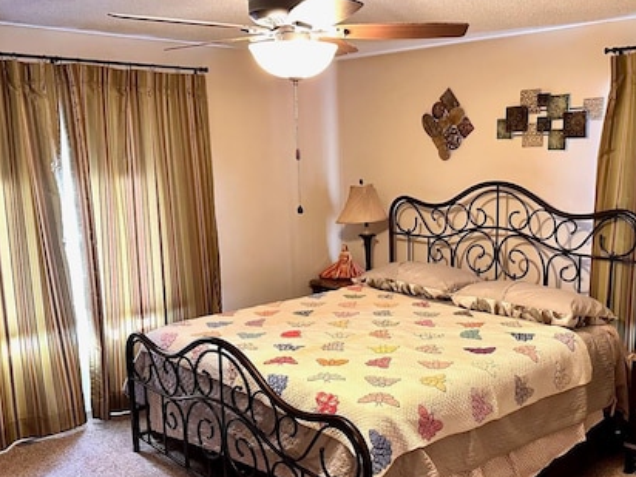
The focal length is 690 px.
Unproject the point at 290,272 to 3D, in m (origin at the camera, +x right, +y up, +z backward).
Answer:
(-0.21, -0.27, -5.54)

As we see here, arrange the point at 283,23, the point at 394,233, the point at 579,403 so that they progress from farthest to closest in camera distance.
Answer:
the point at 394,233 → the point at 579,403 → the point at 283,23

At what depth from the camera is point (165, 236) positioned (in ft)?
15.5

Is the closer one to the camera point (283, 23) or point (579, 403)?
point (283, 23)

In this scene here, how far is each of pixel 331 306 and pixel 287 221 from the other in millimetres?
1380

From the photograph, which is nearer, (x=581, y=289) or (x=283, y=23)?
(x=283, y=23)

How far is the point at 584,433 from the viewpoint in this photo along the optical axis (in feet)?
10.9

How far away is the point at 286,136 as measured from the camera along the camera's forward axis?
212 inches

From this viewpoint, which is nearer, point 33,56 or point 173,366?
point 173,366

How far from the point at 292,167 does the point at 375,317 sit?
187cm

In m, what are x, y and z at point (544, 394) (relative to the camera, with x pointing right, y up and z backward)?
(1.05, -0.72, -3.10)

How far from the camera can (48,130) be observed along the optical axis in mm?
4236

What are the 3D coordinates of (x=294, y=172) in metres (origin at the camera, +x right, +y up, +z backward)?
(-0.18, 0.51, -5.46)

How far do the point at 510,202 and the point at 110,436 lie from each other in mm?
2870

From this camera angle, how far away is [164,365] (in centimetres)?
364

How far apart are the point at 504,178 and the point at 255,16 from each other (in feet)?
7.87

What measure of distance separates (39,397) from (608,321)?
3.35 metres

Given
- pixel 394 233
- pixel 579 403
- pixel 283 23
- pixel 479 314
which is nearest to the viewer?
pixel 283 23

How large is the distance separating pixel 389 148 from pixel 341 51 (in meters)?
2.21

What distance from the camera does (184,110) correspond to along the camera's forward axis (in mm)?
4742

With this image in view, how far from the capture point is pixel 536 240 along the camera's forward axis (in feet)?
14.0

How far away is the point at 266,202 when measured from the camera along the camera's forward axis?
5.34 m

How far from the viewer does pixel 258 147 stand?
5.25m
